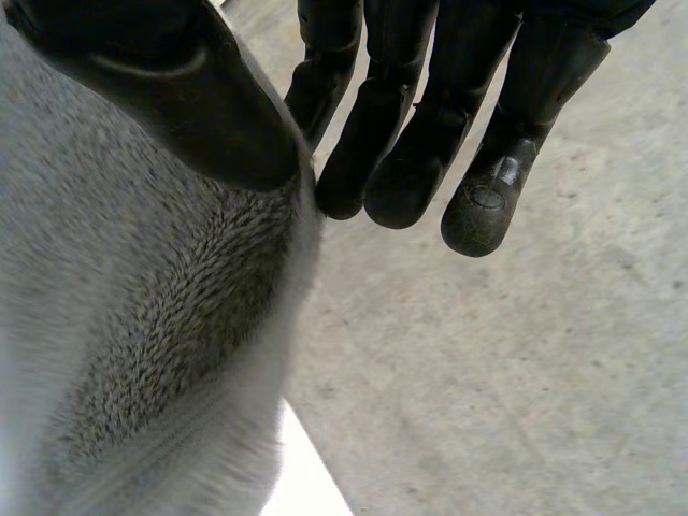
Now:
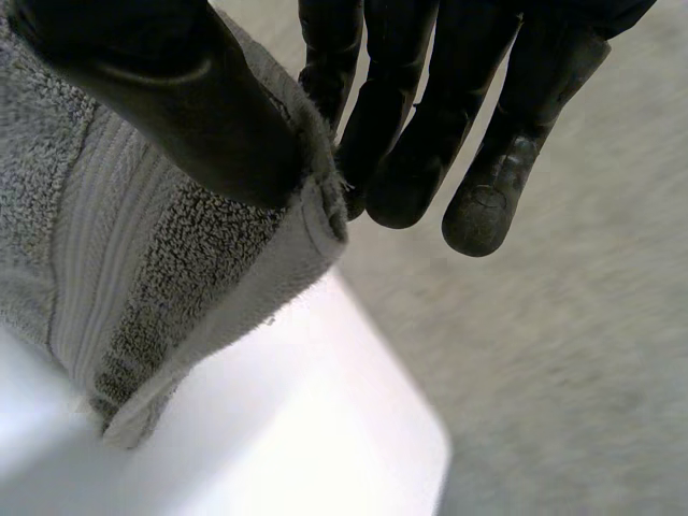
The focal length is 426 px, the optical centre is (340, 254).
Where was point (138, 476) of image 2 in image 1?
out of view
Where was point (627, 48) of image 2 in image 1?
[595, 272]
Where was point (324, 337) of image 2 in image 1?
out of view
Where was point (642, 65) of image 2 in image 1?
[610, 287]
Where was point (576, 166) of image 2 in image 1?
[561, 373]
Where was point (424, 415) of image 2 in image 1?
out of view
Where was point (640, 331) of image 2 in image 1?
out of view
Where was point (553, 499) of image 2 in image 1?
out of view
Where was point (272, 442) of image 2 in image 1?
out of view
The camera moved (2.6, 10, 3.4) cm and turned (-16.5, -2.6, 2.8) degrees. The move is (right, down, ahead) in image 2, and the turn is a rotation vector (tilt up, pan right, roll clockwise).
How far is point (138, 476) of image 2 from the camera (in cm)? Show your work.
Match in image 1: out of view, so can't triangulate
Estimated depth: about 33.3 cm
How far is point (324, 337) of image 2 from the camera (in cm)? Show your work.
Match in image 1: out of view, so can't triangulate
Estimated depth: about 60.8 cm
